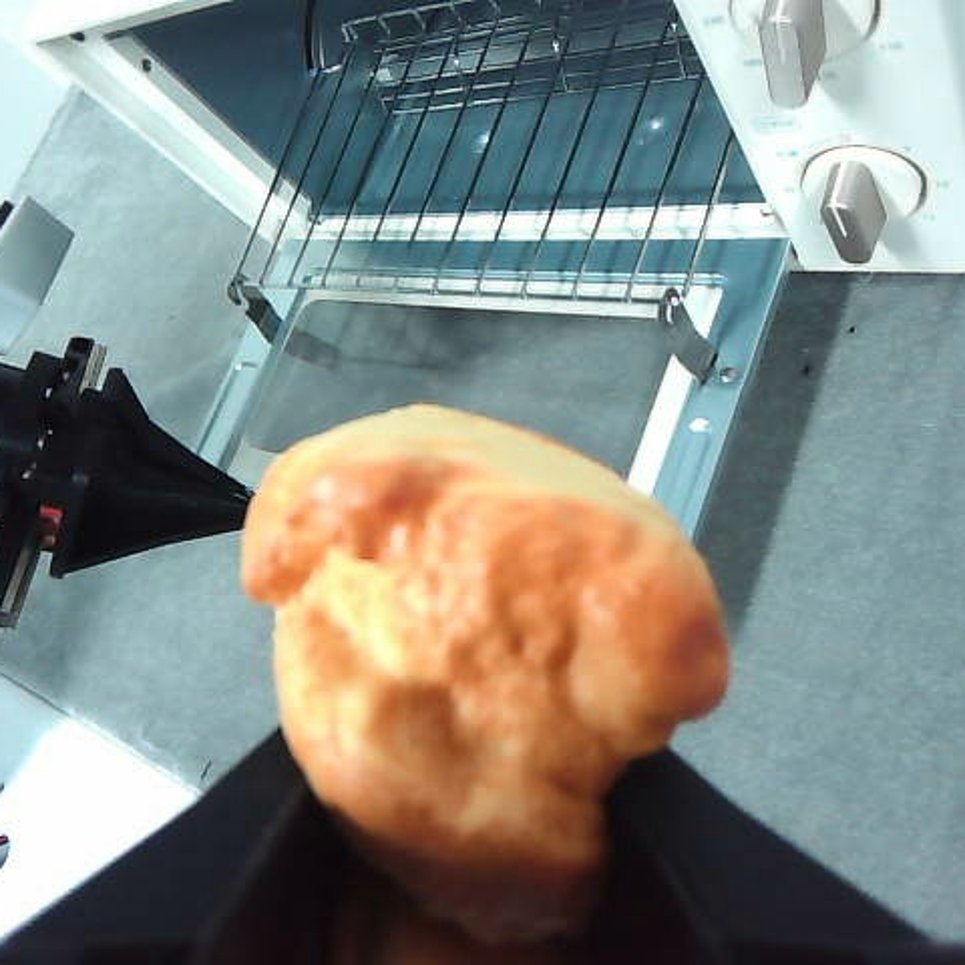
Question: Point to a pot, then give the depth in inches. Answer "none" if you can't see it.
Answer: none

